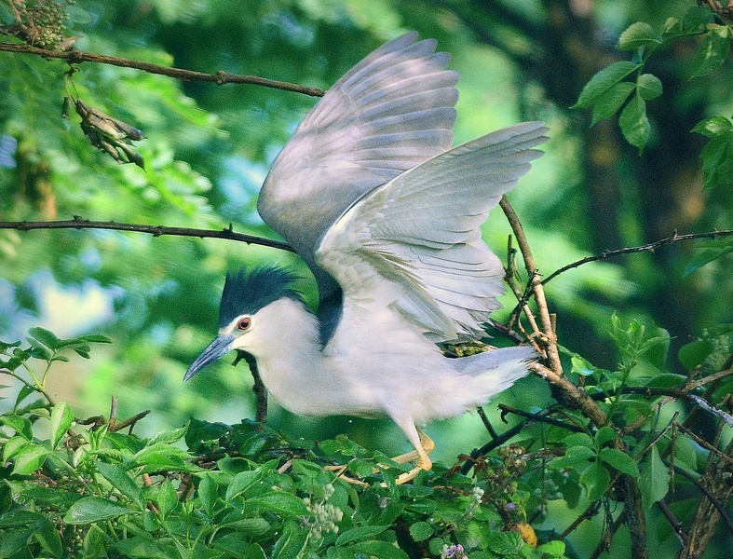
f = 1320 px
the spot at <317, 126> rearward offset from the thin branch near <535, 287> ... 0.3 metres
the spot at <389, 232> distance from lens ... 1.5 metres
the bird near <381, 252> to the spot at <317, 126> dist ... 0.3 metres
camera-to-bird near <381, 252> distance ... 1.5 metres
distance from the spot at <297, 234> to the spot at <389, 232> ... 0.2 metres
